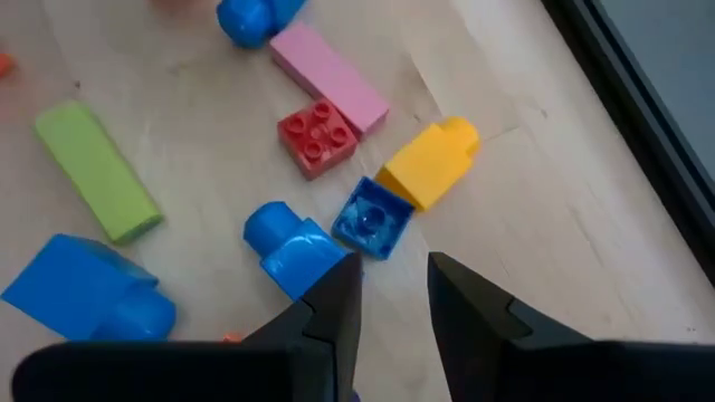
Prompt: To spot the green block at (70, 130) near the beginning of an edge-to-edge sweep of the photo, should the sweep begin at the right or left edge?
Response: Left

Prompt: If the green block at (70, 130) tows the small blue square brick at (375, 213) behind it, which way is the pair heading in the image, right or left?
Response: Left

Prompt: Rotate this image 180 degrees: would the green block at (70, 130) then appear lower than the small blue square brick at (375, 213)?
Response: Yes

